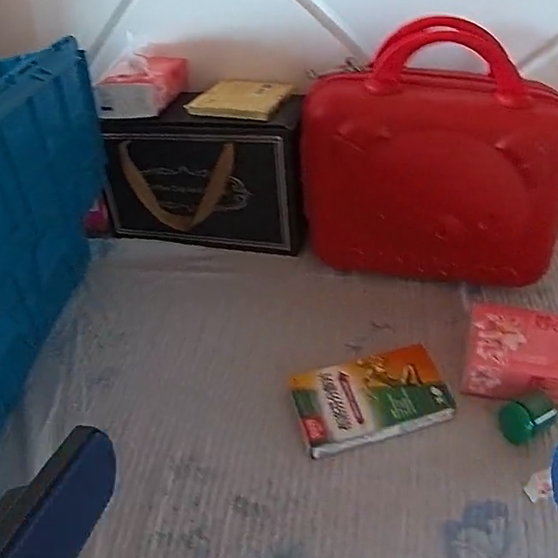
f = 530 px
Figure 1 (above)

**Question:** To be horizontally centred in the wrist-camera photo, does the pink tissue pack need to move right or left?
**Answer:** left

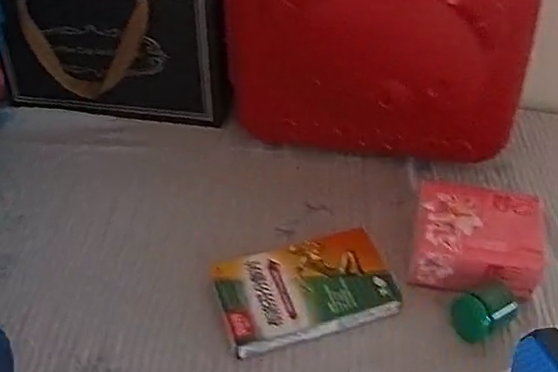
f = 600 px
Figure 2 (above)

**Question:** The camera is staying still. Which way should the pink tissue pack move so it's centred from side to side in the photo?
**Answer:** left

